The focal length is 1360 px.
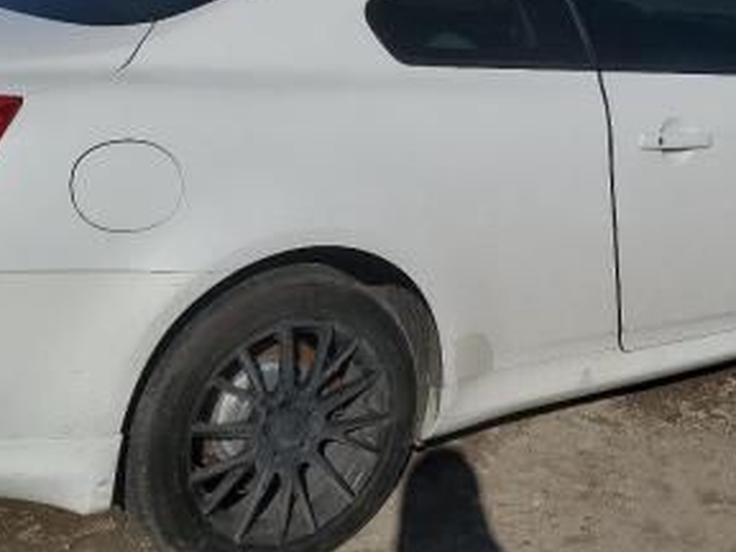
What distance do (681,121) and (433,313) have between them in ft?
2.92

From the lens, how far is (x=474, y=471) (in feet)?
12.5

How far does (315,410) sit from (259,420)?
0.15 metres

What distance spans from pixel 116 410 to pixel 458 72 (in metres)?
1.14

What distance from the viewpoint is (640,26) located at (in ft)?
12.0

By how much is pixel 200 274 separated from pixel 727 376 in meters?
2.34

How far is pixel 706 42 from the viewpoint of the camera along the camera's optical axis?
3.79m

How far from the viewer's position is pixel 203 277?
285 centimetres

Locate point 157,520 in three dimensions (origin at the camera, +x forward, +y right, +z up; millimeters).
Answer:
(3018, -463, -536)

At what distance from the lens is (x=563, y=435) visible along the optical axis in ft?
13.3

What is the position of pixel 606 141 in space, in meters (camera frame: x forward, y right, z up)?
(3.43, 0.61, 0.34)

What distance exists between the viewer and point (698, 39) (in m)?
3.77

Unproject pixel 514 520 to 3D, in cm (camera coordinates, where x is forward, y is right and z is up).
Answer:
(356, 38, -63)

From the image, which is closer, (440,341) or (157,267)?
(157,267)

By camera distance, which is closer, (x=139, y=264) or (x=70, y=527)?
(x=139, y=264)

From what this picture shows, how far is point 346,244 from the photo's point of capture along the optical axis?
9.91ft

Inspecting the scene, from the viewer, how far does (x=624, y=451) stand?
3973 millimetres

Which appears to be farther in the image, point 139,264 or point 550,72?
point 550,72

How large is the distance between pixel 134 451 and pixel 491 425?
4.70ft

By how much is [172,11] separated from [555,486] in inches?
65.0

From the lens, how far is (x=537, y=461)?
3.88 m
